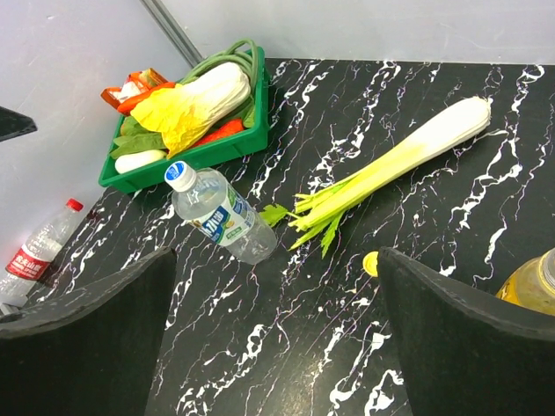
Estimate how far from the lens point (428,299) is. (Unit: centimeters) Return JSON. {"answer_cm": 9.6}
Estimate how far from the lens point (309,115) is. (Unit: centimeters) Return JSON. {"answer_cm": 63.1}
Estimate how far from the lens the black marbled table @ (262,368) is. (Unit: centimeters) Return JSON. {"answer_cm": 43.4}
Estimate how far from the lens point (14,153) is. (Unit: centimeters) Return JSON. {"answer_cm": 68.4}
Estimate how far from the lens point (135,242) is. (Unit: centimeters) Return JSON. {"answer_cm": 66.0}
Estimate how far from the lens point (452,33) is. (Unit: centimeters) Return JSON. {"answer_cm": 51.5}
